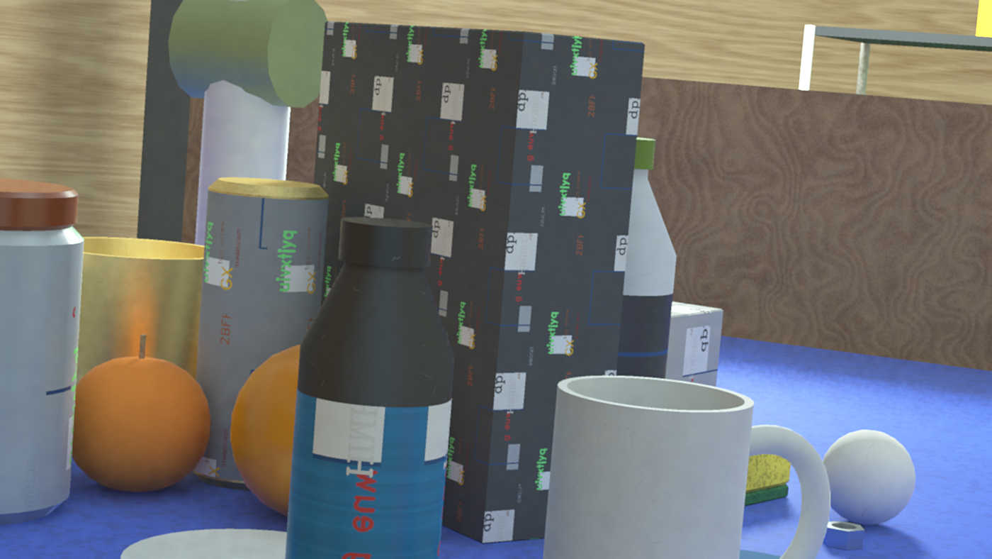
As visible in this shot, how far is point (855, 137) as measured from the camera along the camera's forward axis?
1.447 metres

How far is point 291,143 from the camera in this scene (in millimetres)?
1629

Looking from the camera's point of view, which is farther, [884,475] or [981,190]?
[981,190]

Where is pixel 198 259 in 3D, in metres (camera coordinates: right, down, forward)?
(-0.137, -0.009, 0.884)

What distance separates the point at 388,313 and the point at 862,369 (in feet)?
2.680

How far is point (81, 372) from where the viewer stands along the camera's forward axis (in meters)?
0.885

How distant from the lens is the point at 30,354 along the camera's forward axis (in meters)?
0.744

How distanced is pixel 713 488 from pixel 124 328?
35.3cm

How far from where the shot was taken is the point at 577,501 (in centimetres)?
62.6

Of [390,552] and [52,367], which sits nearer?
[390,552]

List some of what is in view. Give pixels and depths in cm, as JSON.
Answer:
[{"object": "box", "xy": [501, 219], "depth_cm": 77.2}, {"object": "bottle", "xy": [373, 404], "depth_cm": 60.9}]

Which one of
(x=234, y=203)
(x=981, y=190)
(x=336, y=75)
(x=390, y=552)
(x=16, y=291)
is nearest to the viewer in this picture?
(x=390, y=552)

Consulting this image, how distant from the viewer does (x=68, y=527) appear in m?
0.757

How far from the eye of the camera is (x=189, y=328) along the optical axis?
89.1cm

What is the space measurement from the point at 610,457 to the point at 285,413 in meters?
0.189

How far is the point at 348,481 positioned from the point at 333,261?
284mm

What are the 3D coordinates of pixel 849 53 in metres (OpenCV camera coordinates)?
(0.742, -0.474, 4.041)

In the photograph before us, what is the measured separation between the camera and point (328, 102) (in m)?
0.890
